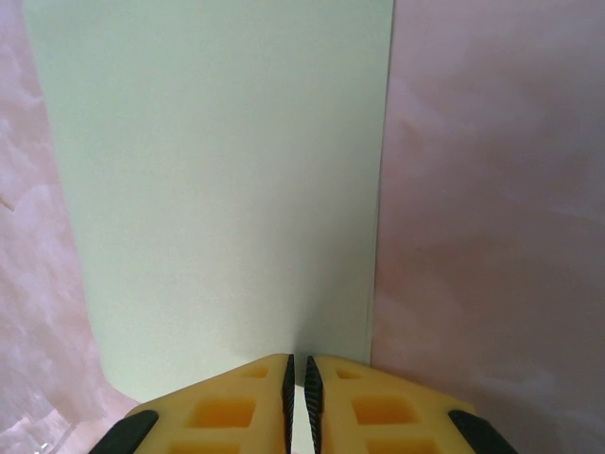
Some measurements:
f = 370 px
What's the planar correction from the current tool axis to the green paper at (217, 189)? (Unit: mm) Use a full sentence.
To line the gripper up with the green paper at (217, 189) in its own frame, it should move 21 millimetres left and 42 millimetres up.
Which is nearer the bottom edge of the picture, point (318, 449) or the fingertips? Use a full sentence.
Point (318, 449) is closer to the bottom edge than the fingertips.
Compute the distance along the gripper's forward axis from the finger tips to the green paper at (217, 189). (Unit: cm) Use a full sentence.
The forward offset of the green paper at (217, 189) from the gripper's fingertips along the gripper's pointing direction is 1.6 centimetres.
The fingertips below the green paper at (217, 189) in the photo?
Yes.
